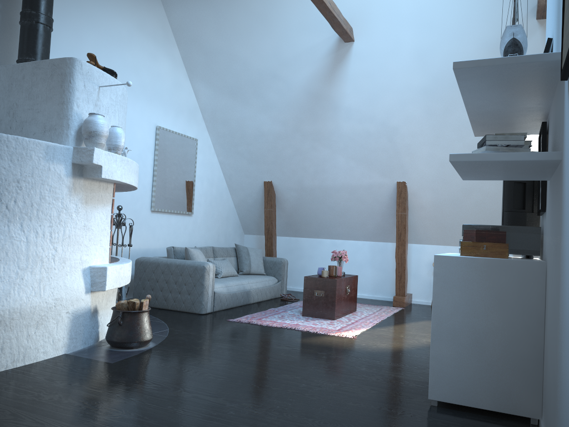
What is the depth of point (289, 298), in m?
7.383
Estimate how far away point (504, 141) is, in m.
2.474
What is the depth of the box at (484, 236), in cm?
310.3
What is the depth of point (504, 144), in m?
2.465
